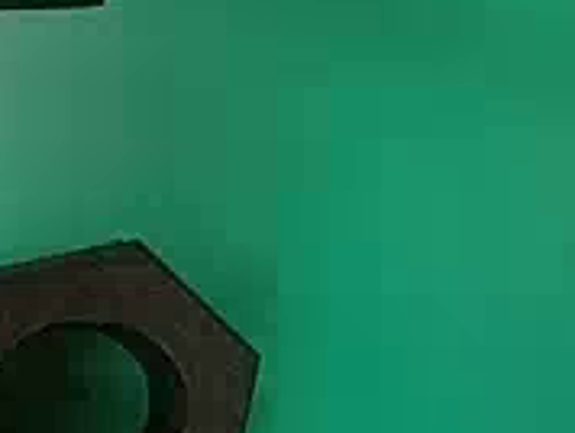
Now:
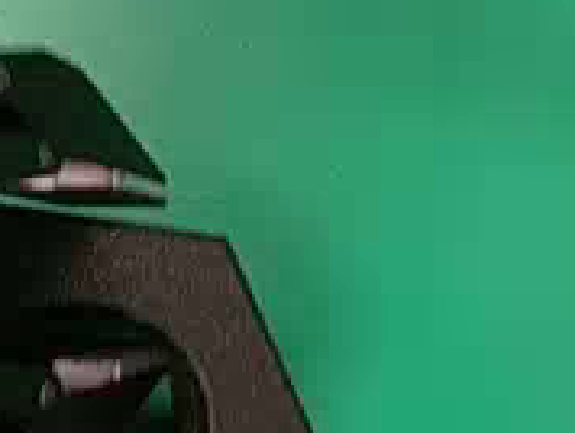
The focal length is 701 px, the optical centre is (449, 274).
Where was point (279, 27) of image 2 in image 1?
[226, 36]
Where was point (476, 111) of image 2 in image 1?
[394, 101]
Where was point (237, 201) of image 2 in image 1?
[199, 183]
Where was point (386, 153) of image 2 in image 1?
[320, 139]
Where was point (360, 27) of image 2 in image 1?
[293, 34]
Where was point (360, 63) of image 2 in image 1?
[295, 64]
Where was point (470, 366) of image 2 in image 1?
[398, 311]
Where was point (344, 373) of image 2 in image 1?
[295, 320]
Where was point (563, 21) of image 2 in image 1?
[465, 22]
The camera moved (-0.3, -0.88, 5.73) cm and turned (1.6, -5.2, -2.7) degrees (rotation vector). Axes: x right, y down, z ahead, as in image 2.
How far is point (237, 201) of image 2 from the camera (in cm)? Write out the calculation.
Same point in image 1: (199, 183)
Lens distortion: small
Corrected for the turn = (199, 183) rotated by (-1.6, 5.2, 2.7) degrees = (273, 195)
Shift in x = 273 − 237 = 36 px
Pixels from centre = 273 − 449 = -176 px
Depth = (focal length × move right − pixels from centre × move ahead) ÷ shift = (701 × (-0.3) − (-176) × 5.73) ÷ 36 = (-210.3 − (-1008.48)) ÷ 36 = 798.18 ÷ 36 = 22.2 cm
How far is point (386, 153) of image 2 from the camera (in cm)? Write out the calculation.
Same point in image 1: (320, 139)
Lens distortion: small
Corrected for the turn = (320, 139) rotated by (-1.6, 5.2, 2.7) degrees = (391, 156)
Shift in x = 391 − 386 = 5 px, too small to triangulate
Depth by eye ≈ 25.1 cm
